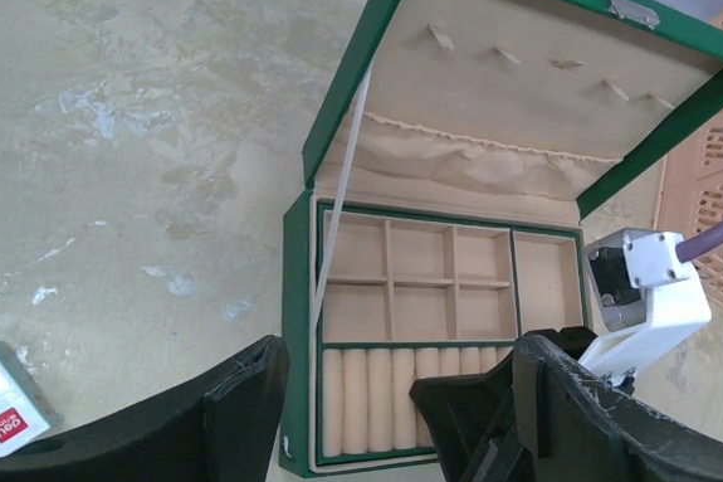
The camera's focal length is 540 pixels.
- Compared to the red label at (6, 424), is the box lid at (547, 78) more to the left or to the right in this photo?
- right
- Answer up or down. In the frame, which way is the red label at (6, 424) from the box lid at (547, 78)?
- down
